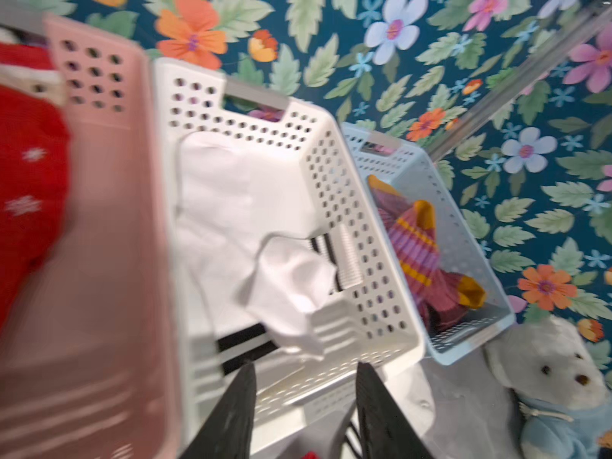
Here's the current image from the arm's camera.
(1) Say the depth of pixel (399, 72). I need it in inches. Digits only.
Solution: 17.0
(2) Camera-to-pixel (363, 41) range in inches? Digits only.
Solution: 14.3
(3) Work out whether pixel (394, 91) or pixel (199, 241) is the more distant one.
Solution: pixel (394, 91)
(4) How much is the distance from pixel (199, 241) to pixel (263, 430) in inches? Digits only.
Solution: 6.5
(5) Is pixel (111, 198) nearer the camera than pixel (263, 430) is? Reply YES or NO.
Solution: NO
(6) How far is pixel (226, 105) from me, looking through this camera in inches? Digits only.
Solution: 11.7
